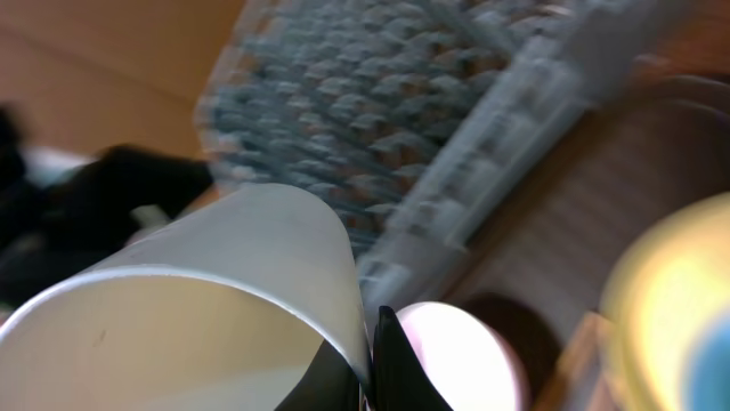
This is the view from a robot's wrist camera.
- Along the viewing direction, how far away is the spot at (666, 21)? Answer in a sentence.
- The distance between the lens and the spot at (666, 21) is 25.6 centimetres.
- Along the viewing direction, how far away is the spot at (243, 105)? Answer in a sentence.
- The distance between the lens and the spot at (243, 105) is 61.0 centimetres.
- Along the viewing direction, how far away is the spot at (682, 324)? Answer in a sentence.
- The distance between the lens and the spot at (682, 324) is 22.4 centimetres.
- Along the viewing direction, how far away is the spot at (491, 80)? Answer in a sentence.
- The distance between the lens and the spot at (491, 80) is 34.0 centimetres.
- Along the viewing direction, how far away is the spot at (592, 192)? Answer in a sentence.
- The distance between the lens and the spot at (592, 192) is 27.4 centimetres.
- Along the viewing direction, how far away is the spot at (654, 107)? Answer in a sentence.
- The distance between the lens and the spot at (654, 107) is 25.8 centimetres.
